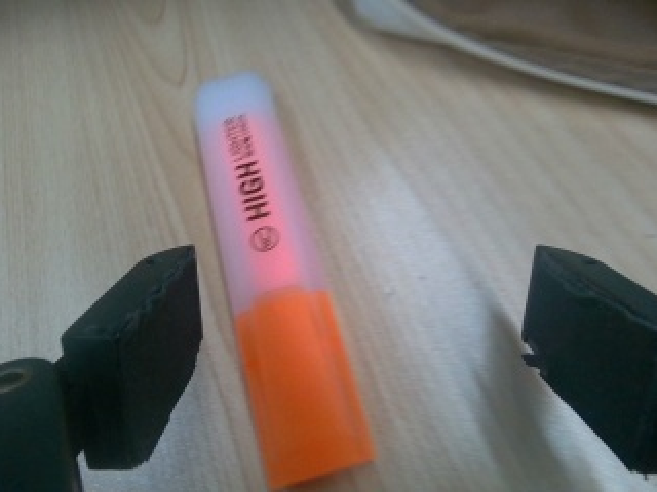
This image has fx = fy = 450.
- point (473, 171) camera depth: 0.132 m
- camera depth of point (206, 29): 0.173 m
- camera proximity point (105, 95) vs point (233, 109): point (233, 109)
